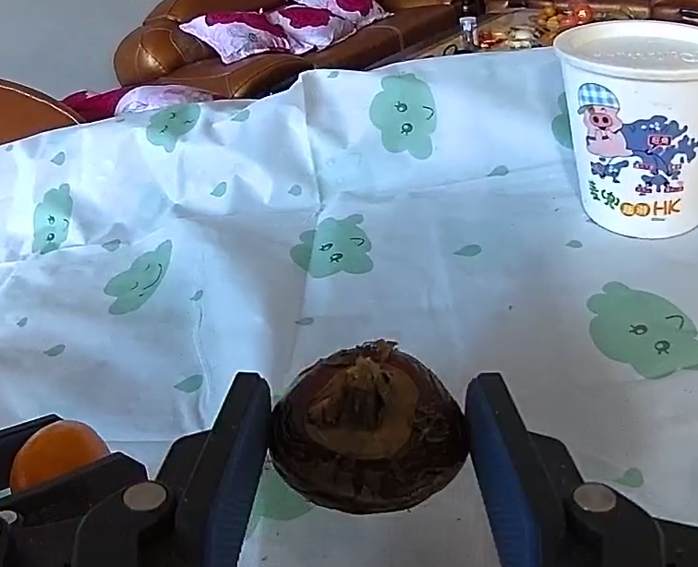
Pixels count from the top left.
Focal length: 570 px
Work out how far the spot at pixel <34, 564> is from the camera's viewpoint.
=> Approximately 6.7cm.
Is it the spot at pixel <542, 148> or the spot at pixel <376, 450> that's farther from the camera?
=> The spot at pixel <542, 148>.
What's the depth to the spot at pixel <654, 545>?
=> Approximately 6.5cm.
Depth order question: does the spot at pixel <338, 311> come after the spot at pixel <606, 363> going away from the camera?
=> Yes.
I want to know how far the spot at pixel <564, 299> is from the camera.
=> Approximately 24.4cm.
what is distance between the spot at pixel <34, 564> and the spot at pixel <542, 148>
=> Approximately 34.6cm.
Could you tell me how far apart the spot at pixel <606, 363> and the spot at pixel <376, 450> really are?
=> Approximately 13.6cm.
